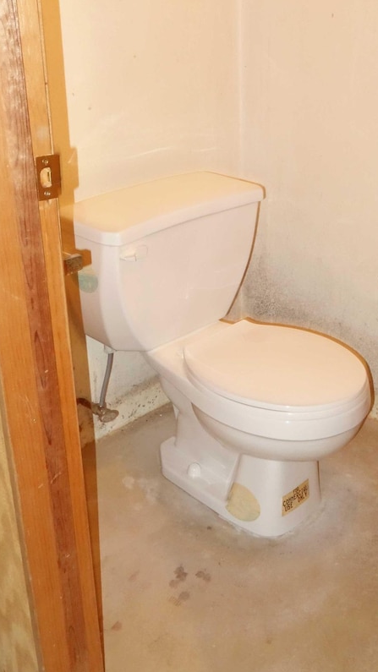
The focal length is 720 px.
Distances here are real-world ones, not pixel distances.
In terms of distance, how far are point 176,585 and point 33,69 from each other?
3.99 feet

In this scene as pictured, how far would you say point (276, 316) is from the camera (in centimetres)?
236

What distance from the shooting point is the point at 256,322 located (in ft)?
6.32

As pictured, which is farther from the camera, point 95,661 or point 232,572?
point 232,572

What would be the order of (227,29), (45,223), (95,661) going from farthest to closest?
(227,29) > (95,661) > (45,223)

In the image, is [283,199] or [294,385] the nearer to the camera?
[294,385]

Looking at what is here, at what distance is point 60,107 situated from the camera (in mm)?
1740

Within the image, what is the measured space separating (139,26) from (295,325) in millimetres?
1024

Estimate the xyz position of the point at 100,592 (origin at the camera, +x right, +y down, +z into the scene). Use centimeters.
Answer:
(-20, 58, 168)

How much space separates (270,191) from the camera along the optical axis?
2.22 metres

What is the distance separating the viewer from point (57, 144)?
1.78 metres

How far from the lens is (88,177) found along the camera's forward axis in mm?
1851

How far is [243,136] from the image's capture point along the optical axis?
2.23 metres

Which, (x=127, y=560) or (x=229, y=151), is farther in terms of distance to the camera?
(x=229, y=151)

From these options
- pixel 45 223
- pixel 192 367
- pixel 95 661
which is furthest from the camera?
pixel 192 367

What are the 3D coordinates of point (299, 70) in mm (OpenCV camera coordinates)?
(315, -756, 1998)

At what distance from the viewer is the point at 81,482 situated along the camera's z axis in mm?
1229

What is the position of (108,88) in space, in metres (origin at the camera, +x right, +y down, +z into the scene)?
(-0.21, -0.64, 1.82)

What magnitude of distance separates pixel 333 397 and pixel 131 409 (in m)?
0.85

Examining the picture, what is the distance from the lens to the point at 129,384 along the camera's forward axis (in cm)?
221

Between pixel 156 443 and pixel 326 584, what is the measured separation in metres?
0.70

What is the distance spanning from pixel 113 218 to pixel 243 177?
2.50 feet

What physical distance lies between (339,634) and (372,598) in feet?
0.42
